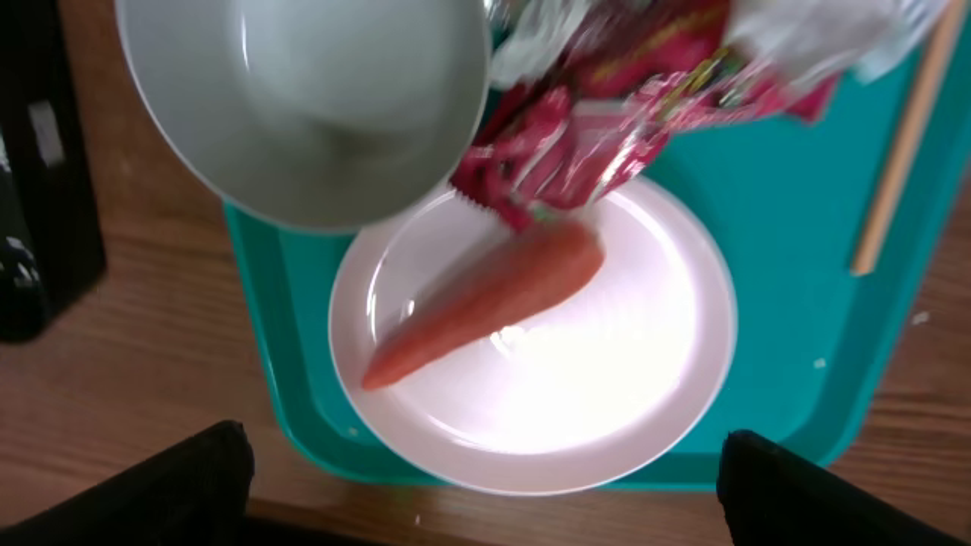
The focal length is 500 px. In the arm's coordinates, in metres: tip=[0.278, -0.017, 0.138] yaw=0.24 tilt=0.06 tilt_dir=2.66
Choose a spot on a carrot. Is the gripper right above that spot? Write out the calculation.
Carrot: at (537, 270)
Spot straight below the gripper: (500, 224)
Offset right in the picture ≈ 0.017 m
Offset up in the picture ≈ -0.011 m
Picture right, in the arm's axes = (cos(yaw), sin(yaw)) = (cos(0.24), sin(0.24)) = (0.971, 0.238)
Picture up, in the arm's axes = (-sin(yaw), cos(yaw)) = (-0.238, 0.971)
Move = offset right × picture right + offset up × picture up = 0.017 × (0.971, 0.238) + (-0.011) × (-0.238, 0.971) = (0.019, -0.007) m
Goal = tip + move = (0.278, -0.017) + (0.019, -0.007) = (0.297, -0.024) m
Distance to move = √(0.019² + (-0.007)²) = 0.02025 m
Lined up (within 0.02 m)? 0.02025 ≥ 0.02, so no
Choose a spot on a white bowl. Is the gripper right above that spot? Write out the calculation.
White bowl: at (314, 96)
Spot straight below the gripper: (500, 224)
Offset right in the picture ≈ -0.077 m
Offset up in the picture ≈ 0.054 m
Picture right, in the arm's axes = (cos(yaw), sin(yaw)) = (cos(0.24), sin(0.24)) = (0.971, 0.238)
Picture up, in the arm's axes = (-sin(yaw), cos(yaw)) = (-0.238, 0.971)
Move = offset right × picture right + offset up × picture up = -0.077 × (0.971, 0.238) + 0.054 × (-0.238, 0.971) = (-0.088, 0.034) m
Goal = tip + move = (0.278, -0.017) + (-0.088, 0.034) = (0.190, 0.017) m
Distance to move = √((-0.088)² + 0.034²) = 0.094 m
Lined up (within 0.02 m)? 0.094 ≥ 0.02, so no
